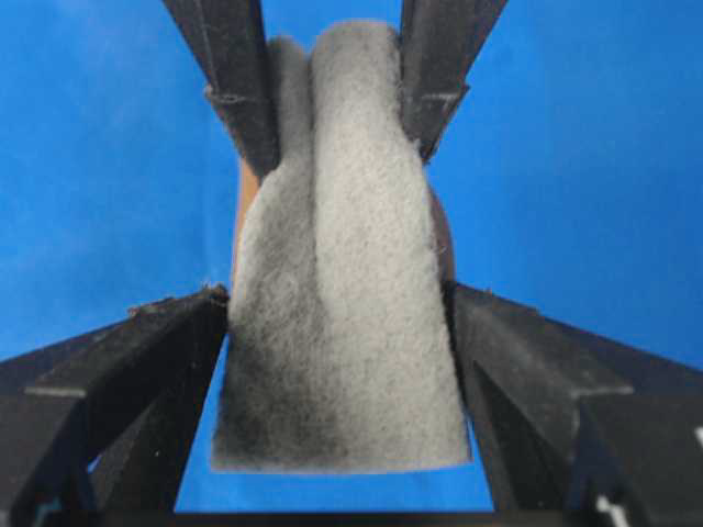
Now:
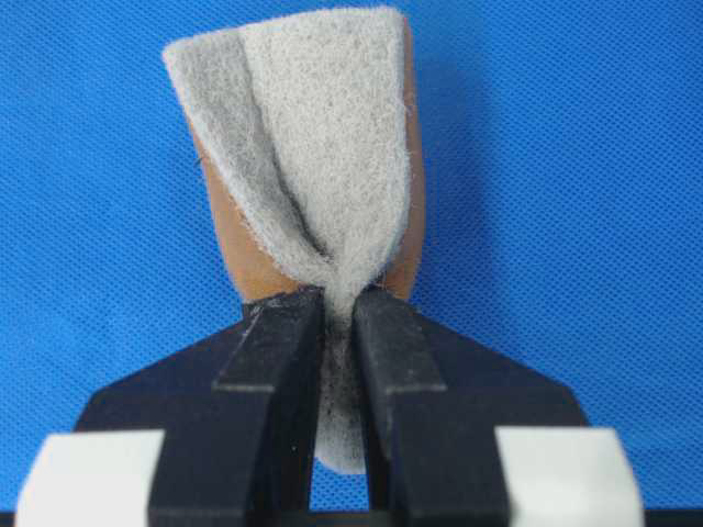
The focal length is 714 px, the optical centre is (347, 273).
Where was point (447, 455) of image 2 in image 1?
on the gripper
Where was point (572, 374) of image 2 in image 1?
out of view
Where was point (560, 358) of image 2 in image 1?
out of view
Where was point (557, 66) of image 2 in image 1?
out of view
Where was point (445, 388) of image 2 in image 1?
on the gripper
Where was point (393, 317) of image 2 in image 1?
on the gripper
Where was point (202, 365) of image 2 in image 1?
on the gripper
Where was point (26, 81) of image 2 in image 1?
hidden
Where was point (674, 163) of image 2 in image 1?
out of view
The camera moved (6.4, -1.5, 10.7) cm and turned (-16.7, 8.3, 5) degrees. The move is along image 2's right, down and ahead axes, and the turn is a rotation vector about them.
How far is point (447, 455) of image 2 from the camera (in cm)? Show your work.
In image 1: it moves with the camera, so can't triangulate
Depth by eye: about 7.2 cm
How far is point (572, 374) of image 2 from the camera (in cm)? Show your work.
In image 1: out of view, so can't triangulate
Depth by eye: about 18.8 cm
